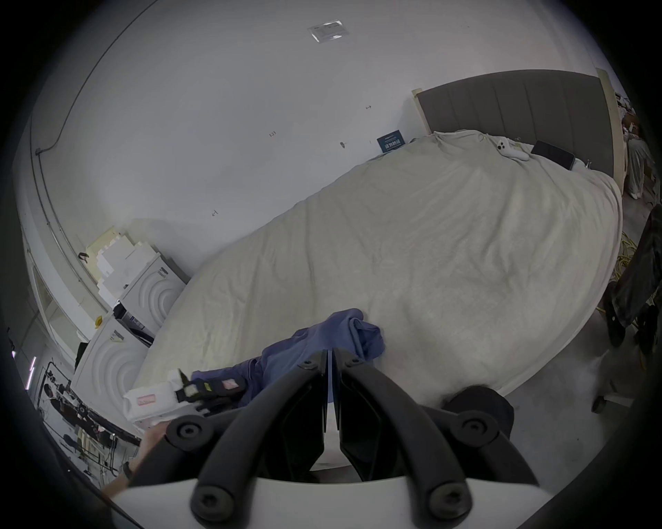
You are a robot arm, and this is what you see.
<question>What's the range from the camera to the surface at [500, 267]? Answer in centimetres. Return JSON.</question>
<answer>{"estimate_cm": 23.9}</answer>
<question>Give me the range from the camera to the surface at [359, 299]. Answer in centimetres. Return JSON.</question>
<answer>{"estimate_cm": 35.1}</answer>
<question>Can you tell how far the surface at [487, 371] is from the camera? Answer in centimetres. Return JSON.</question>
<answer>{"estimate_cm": 16.2}</answer>
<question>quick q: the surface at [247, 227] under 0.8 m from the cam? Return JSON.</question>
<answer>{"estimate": false}</answer>
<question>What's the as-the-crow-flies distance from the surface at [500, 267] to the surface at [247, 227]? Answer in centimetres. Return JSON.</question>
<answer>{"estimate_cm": 138.9}</answer>
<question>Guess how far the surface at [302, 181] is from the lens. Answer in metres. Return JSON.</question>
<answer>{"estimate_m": 1.181}</answer>
